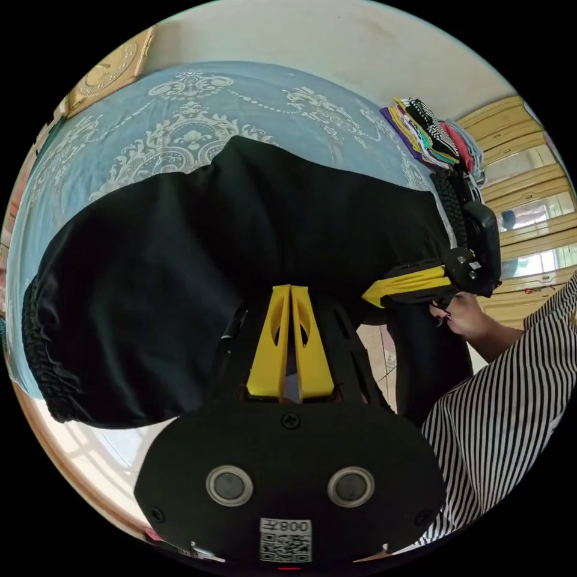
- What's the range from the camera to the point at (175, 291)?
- ~6.1 inches
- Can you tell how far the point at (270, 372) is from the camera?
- ~2.7 inches
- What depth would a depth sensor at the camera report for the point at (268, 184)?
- ~7.8 inches
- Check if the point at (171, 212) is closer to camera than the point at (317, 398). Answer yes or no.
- no
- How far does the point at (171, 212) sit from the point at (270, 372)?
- ~7.8 inches
